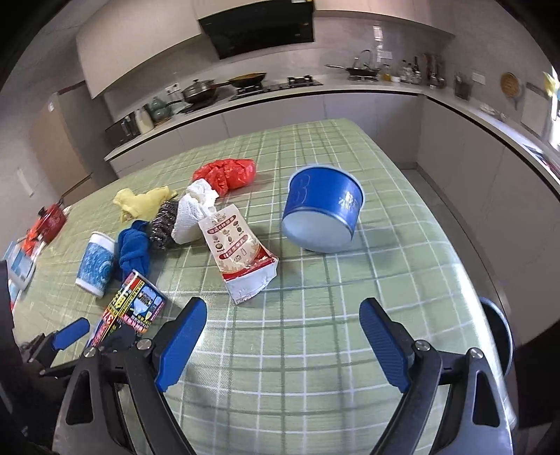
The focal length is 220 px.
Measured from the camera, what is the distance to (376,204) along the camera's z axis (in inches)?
9.92

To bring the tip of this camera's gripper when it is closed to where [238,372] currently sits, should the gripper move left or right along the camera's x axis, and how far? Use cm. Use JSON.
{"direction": "left", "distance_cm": 3.6}

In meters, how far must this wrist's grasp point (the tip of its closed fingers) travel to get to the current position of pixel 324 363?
0.069

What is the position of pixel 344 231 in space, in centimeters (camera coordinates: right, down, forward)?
(5.5, -0.8, 18.2)

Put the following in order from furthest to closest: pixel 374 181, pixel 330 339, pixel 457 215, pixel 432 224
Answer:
pixel 457 215 > pixel 374 181 > pixel 432 224 > pixel 330 339

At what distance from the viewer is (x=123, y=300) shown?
161mm

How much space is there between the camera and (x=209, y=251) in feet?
0.823

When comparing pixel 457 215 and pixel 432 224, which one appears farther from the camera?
pixel 457 215

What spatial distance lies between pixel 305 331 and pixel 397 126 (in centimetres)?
182.7

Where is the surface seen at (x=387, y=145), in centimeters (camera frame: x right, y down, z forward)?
(89.7, -80.1, 153.3)

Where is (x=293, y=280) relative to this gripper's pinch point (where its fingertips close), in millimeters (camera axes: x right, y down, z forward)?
(11, 2, 74)

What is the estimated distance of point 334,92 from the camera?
1.245 m

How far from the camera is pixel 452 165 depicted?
110.3 cm

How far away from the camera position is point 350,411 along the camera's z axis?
0.114 meters

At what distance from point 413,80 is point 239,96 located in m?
1.600

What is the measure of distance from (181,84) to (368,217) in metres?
2.246

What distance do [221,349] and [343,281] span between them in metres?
0.127

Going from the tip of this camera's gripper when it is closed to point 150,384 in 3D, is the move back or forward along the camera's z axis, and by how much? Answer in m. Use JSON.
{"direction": "back", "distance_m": 0.081}

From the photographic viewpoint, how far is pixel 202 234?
10.01 inches

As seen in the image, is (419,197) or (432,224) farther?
(419,197)

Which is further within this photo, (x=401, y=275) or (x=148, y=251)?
(x=148, y=251)

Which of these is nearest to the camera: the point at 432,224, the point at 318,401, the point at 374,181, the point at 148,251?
the point at 318,401

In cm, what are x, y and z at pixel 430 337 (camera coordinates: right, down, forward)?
(12.5, 8.1, 13.5)

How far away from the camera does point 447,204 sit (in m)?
1.300

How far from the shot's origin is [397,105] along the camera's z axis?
4.113 feet

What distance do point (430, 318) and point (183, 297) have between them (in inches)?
9.67

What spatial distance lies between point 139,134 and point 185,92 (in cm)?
58.4
